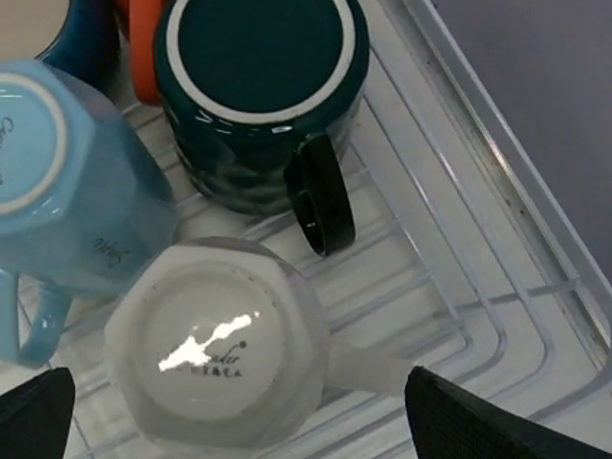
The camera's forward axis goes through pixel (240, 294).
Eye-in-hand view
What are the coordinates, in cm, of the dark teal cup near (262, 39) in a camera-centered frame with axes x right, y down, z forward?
(0.8, -9.3, 20.8)

